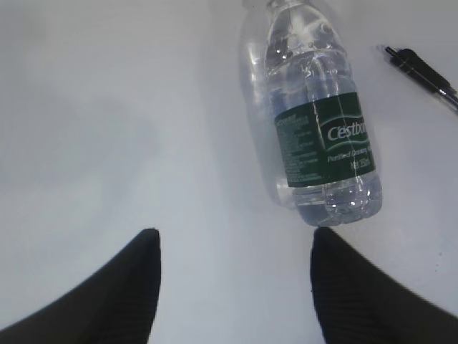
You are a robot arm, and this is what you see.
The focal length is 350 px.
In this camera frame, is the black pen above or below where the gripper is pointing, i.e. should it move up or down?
up
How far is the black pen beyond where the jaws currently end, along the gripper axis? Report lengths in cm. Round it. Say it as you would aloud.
eighteen centimetres
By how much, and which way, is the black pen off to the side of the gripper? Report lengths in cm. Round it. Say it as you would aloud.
right by thirteen centimetres
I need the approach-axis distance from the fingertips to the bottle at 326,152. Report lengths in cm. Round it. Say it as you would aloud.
eleven centimetres
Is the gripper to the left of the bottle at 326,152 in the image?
yep
